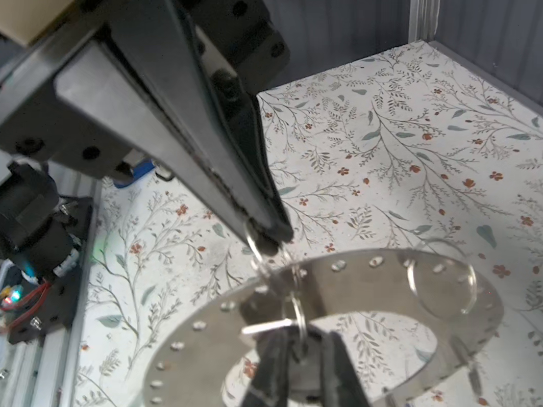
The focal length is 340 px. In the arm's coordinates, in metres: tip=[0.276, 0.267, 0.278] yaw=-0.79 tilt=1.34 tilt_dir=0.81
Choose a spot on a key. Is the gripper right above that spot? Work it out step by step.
Key: pixel (264, 327)
Going straight down, the gripper lands at: (302, 351)
Error right in the picture ≈ -0.011 m
Error up in the picture ≈ 0.006 m
Picture right, in the arm's axes = (cos(yaw), sin(yaw)) = (cos(-0.79), sin(-0.79)) = (0.704, -0.710)
Picture up, in the arm's axes = (-sin(yaw), cos(yaw)) = (0.710, 0.704)
Move = error right × picture right + error up × picture up = -0.011 × (0.704, -0.710) + 0.006 × (0.710, 0.704) = (-0.003, 0.012) m
Target = tip + move = (0.276, 0.267) + (-0.003, 0.012) = (0.273, 0.279) m
Distance to move = √((-0.003)² + 0.012²) = 0.012 m
Lined up (within 0.02 m)? 0.012 < 0.02, so yes
